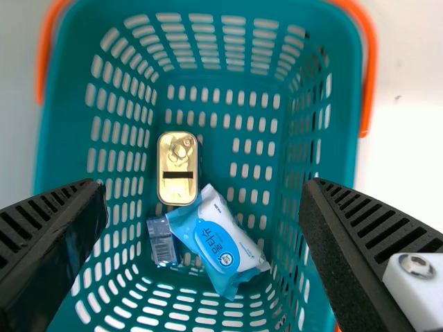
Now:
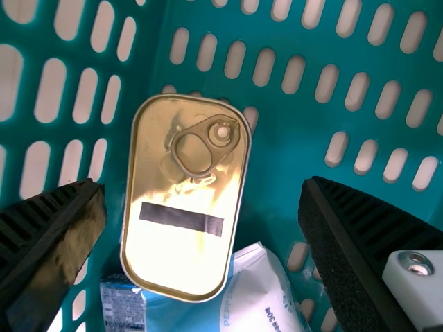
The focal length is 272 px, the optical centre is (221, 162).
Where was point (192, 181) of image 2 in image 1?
[180, 161]
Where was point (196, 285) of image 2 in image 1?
[186, 199]
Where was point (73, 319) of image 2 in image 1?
[137, 235]
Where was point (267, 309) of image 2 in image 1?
[214, 204]
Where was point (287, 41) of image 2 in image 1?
[209, 108]
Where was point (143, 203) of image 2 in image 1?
[163, 172]
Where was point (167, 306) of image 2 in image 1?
[177, 217]
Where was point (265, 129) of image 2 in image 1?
[207, 142]
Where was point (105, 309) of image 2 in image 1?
[149, 231]
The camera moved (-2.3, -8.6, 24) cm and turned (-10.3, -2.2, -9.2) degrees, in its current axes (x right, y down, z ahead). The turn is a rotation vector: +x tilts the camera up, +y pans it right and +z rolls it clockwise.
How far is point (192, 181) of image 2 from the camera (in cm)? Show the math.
Same point in image 1: (180, 161)
Lens distortion: small
Corrected for the turn = (180, 161) rotated by (10.3, 2.2, 9.2) degrees = (195, 106)
Shift in y = 106 - 181 = -75 px
Pixels from centre = 106 - 162 = -56 px
Depth = (focal length * move down - pixels from centre * move ahead) / shift = (272 * (-8.6) - (-56) * 24) / (-75) = (-2339.2 - (-1344)) / (-75) = -995.2 / (-75) = 13.3 cm
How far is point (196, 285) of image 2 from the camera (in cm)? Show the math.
Same point in image 1: (186, 199)
Lens distortion: small
Corrected for the turn = (186, 199) rotated by (10.3, 2.2, 9.2) degrees = (195, 145)
Shift in y = 145 - 285 = -140 px
Pixels from centre = 145 - 162 = -17 px
Depth = (focal length * move down - pixels from centre * move ahead) / shift = (272 * (-8.6) - (-17) * 24) / (-140) = (-2339.2 - (-408)) / (-140) = -1931.2 / (-140) = 13.8 cm
